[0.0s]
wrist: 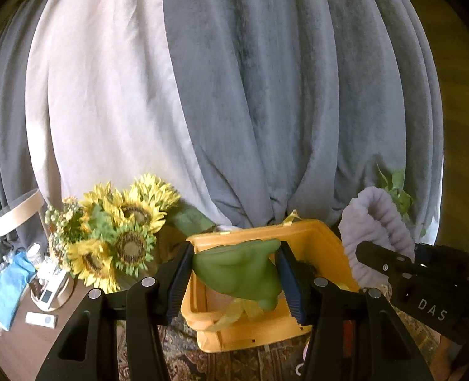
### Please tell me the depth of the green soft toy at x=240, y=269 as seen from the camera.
Looks like 9.7 cm.

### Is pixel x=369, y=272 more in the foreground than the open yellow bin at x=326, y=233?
Yep

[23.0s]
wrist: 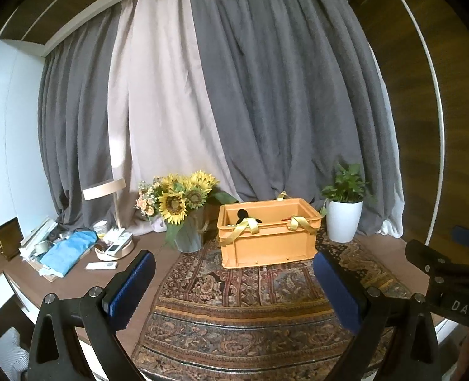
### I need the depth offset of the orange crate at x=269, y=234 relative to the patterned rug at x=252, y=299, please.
The gap is 10.5 cm.

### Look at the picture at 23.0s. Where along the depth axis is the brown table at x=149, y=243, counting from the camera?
Its depth is about 71.7 cm.

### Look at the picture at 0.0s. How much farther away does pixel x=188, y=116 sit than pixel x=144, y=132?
About 6.5 cm.

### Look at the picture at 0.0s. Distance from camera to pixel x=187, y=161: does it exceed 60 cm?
Nope

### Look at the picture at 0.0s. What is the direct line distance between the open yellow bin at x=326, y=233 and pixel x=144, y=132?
It's about 42.6 cm.

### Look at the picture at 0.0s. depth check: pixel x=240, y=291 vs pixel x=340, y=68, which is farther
Pixel x=340, y=68 is the more distant one.

